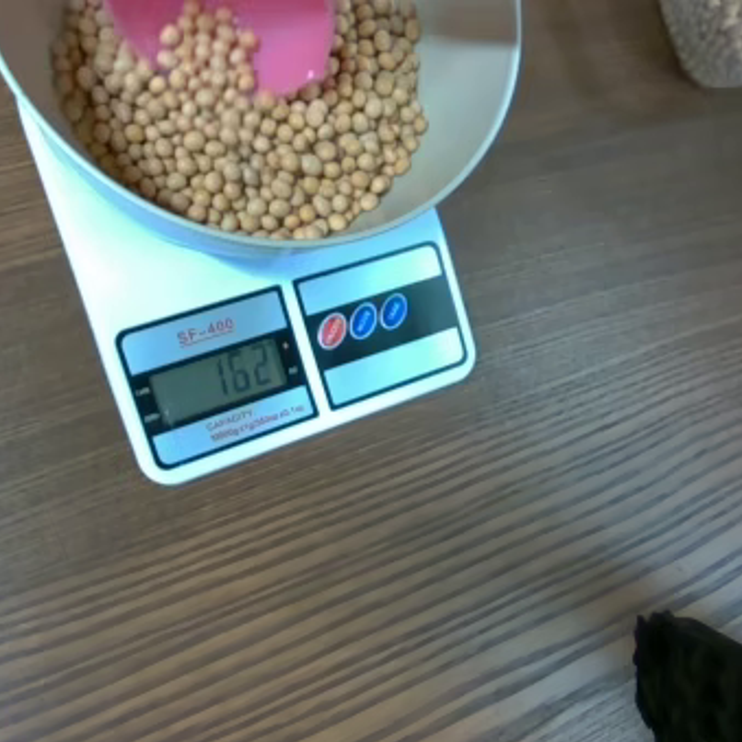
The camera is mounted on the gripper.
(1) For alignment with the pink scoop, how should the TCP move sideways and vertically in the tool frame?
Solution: Left by 1.4 cm / up by 6.6 cm
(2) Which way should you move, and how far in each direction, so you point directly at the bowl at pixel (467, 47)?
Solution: Right by 5.0 cm / up by 7.3 cm
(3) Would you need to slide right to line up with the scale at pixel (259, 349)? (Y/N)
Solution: N
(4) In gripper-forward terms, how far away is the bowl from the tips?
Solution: Approx. 20.9 cm
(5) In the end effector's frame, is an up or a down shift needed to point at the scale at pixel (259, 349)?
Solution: Down
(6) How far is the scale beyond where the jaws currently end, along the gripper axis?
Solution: Approx. 19.4 cm
